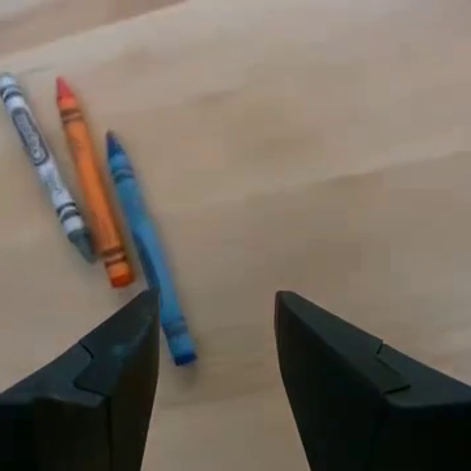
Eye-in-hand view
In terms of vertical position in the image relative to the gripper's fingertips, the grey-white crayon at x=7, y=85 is further up.
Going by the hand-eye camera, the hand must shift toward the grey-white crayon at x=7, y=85 up.
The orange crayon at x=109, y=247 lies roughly 6.2 centimetres from the fingertips.
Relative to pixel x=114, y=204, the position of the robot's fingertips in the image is lower.
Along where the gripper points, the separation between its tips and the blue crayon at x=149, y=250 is 4.8 centimetres.
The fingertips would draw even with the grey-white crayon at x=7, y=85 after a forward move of 9.4 centimetres.
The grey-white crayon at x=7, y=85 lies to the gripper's left.
